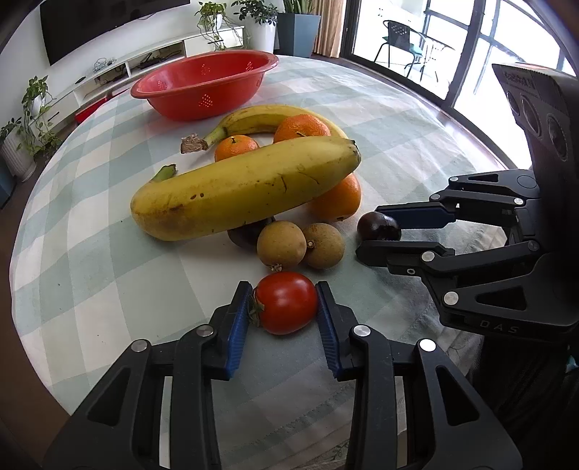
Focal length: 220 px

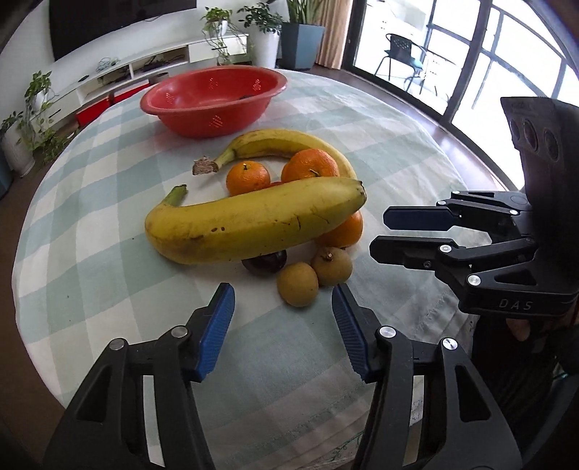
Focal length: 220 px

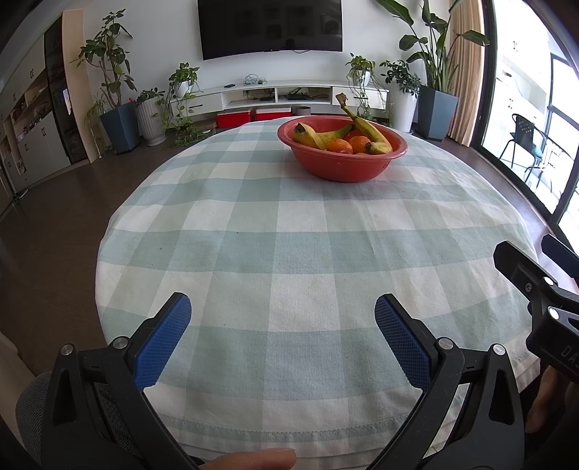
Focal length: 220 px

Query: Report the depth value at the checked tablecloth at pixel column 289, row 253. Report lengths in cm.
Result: 19.6 cm.
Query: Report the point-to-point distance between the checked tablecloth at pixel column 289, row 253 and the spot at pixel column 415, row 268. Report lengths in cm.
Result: 11.6 cm.
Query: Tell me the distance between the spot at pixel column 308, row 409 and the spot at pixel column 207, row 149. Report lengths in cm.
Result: 41.2 cm.
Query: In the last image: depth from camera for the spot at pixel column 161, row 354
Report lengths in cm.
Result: 7.0 cm.
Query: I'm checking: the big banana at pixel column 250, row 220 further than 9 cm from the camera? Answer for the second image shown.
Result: Yes.
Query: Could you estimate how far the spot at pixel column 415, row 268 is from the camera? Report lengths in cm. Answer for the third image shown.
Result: 17.4 cm.
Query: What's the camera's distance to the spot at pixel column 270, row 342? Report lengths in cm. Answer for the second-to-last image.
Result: 12.7 cm.
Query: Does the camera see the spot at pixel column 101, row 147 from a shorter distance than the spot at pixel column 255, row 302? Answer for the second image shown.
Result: No.
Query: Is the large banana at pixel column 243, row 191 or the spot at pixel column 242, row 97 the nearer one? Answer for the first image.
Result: The large banana at pixel column 243, row 191.
